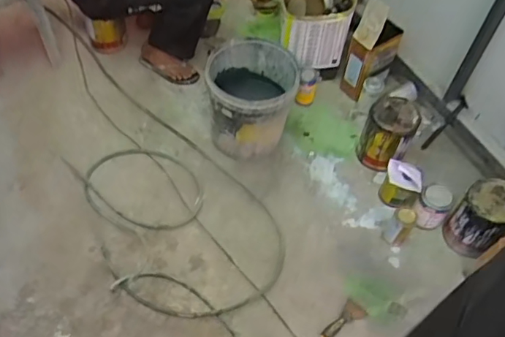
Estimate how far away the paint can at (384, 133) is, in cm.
177.7
